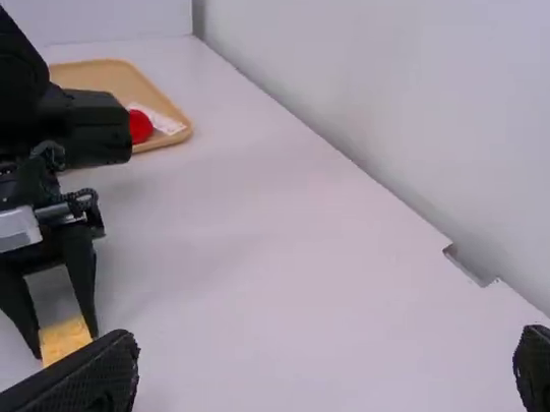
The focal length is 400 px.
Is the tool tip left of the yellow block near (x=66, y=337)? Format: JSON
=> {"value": false}
